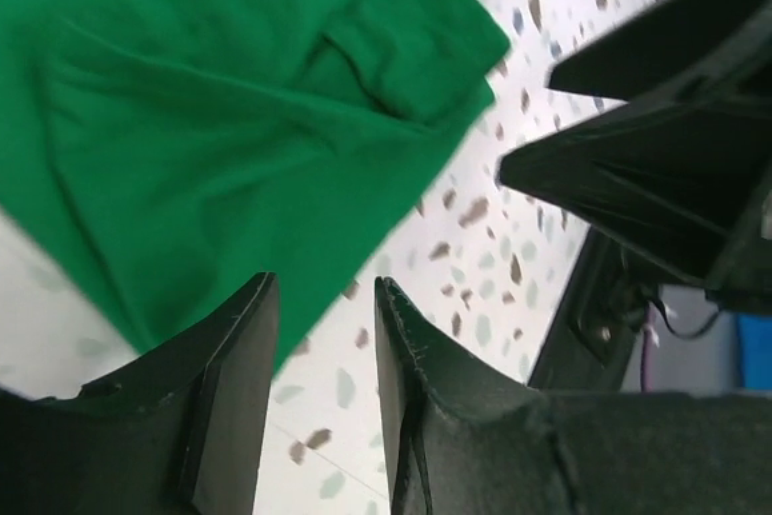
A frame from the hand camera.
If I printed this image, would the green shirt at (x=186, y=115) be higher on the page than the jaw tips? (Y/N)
Y.
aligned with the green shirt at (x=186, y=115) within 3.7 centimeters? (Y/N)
N.
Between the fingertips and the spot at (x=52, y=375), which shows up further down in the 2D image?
The spot at (x=52, y=375).
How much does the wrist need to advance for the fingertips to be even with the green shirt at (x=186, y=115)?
68 millimeters.
